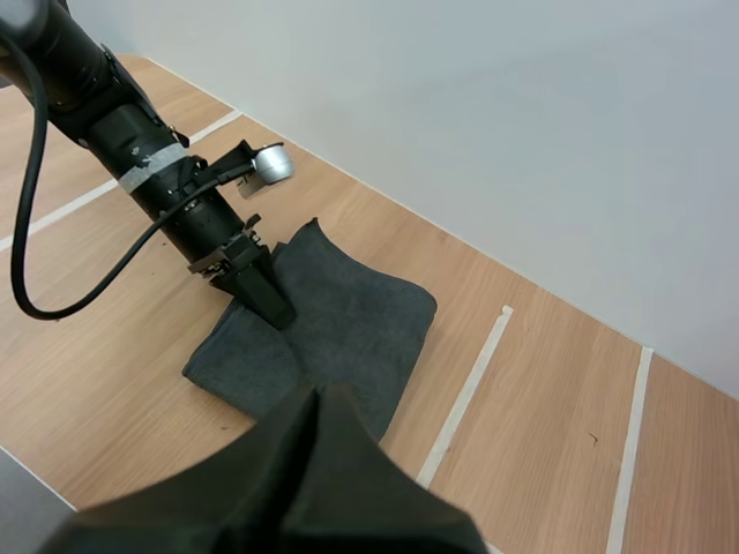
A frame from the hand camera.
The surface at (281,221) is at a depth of 52 cm.
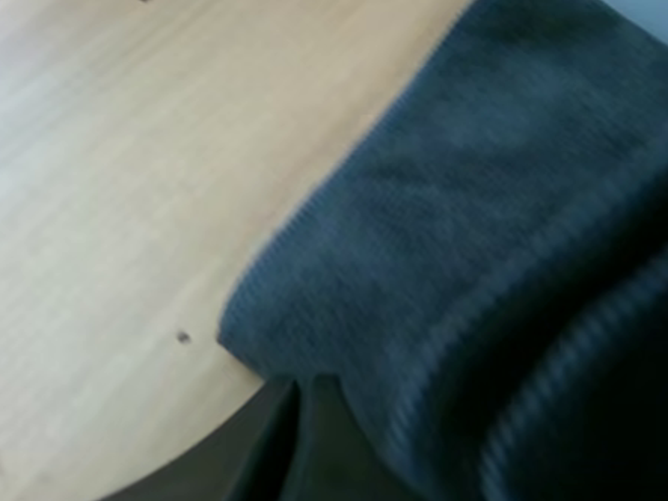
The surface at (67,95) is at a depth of 20 cm.
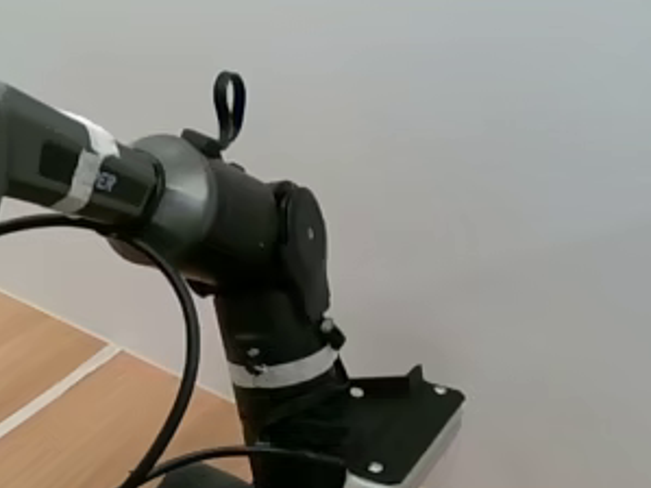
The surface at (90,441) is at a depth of 61 cm.
